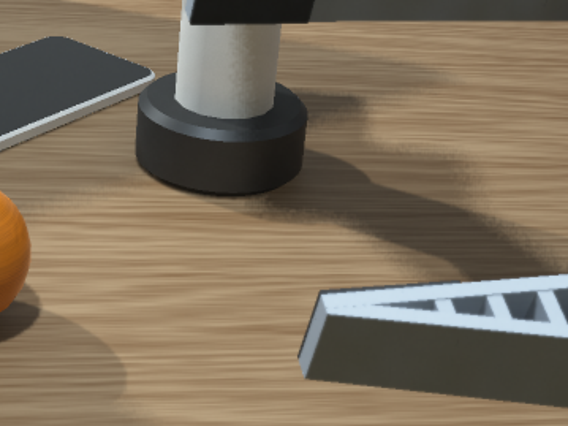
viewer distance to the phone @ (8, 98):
894 mm
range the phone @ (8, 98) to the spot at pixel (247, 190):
146 mm
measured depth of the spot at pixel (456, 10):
334 mm
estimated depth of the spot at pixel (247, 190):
834 mm
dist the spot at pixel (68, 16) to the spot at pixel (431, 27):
225 mm
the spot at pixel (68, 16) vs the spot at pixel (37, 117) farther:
the spot at pixel (68, 16)
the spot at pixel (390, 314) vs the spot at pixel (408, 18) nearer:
the spot at pixel (390, 314)
